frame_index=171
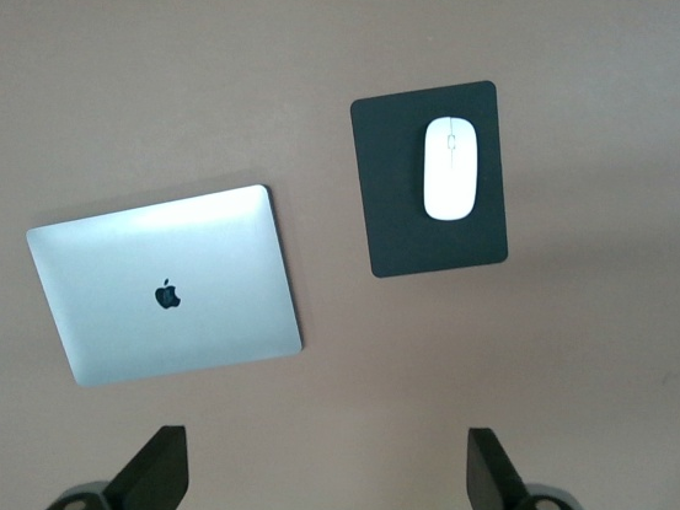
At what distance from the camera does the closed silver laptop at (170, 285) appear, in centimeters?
59.0 cm.
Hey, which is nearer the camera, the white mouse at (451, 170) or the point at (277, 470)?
The white mouse at (451, 170).
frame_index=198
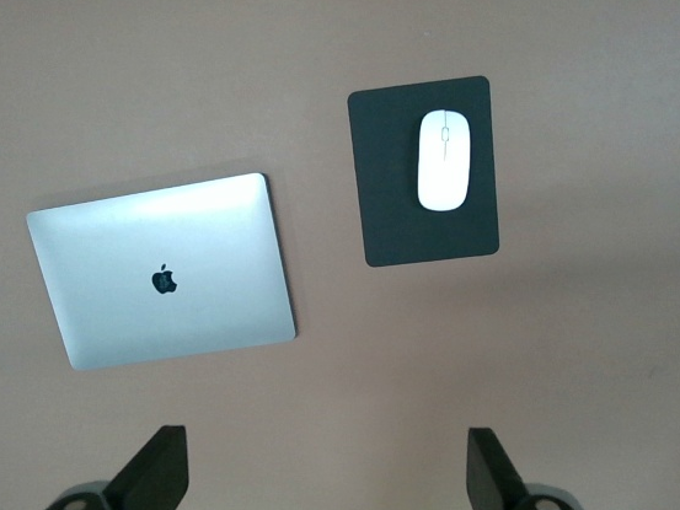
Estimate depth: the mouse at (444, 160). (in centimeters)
53.9 cm.
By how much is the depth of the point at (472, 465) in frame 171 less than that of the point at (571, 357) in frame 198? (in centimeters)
46.0 cm.
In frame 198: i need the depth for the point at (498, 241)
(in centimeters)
57.8 cm.
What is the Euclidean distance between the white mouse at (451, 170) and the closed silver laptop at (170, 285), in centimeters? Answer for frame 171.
36.2 cm.
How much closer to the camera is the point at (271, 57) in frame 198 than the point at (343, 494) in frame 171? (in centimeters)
8.5 cm.
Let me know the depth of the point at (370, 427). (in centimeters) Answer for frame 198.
63.1 cm.
